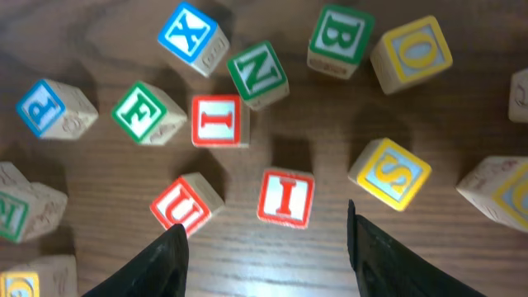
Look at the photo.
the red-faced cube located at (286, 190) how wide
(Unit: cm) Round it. 3 cm
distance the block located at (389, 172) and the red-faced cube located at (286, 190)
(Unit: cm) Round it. 6 cm
